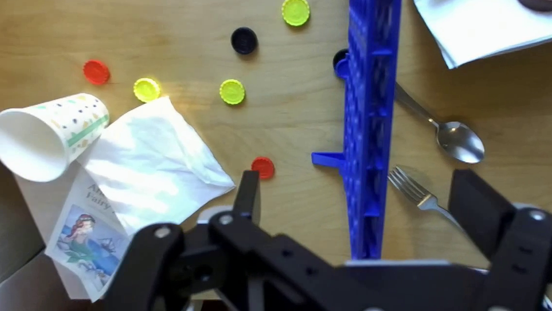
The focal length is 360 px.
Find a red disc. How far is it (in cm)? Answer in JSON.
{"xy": [95, 69], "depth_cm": 48.6}
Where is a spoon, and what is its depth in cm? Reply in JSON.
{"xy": [458, 140], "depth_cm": 46.3}
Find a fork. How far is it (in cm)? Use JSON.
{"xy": [419, 195], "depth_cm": 50.3}
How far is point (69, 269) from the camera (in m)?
0.617
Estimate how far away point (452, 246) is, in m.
0.538
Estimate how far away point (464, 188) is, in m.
0.147
